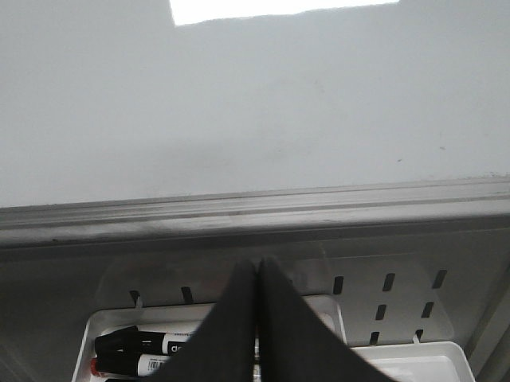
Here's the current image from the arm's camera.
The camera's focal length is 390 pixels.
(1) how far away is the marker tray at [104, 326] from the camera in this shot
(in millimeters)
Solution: ~325 millimetres
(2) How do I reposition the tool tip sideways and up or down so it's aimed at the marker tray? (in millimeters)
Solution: Left 125 millimetres / down 155 millimetres
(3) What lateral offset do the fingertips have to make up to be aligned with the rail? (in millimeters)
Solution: Left 1 millimetre
